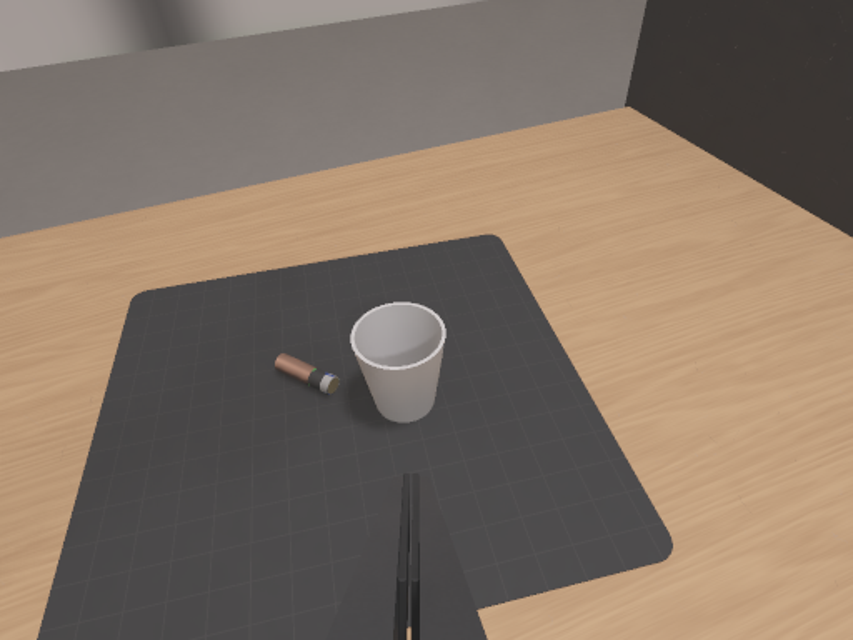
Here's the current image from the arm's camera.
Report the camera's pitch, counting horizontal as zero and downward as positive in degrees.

43 deg

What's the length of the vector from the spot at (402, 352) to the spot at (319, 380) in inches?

3 inches

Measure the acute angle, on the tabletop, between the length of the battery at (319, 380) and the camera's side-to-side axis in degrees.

30 deg

